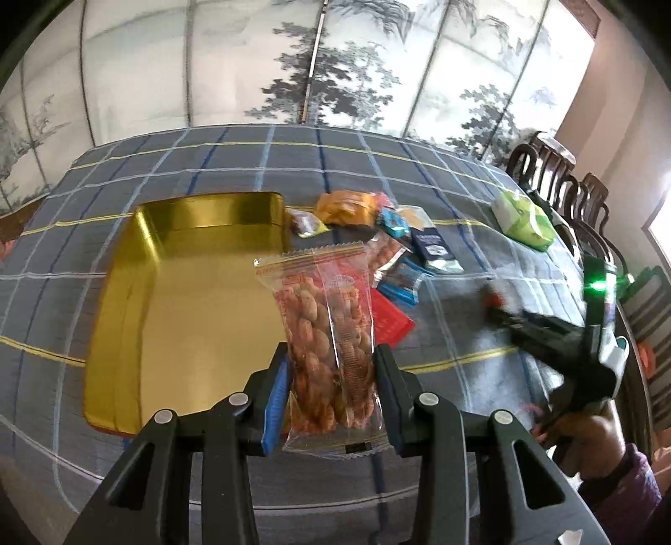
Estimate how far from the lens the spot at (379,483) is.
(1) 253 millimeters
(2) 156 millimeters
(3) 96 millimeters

(2) 156 millimeters

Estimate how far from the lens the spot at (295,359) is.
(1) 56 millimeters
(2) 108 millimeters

(2) 108 millimeters

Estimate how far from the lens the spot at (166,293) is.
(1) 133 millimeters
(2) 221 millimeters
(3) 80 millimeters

(2) 221 millimeters

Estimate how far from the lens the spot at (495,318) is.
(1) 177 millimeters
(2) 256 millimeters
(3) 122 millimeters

(2) 256 millimeters

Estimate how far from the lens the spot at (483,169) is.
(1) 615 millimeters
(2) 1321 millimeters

(1) 615 millimeters

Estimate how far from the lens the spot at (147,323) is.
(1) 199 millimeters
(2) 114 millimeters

(1) 199 millimeters

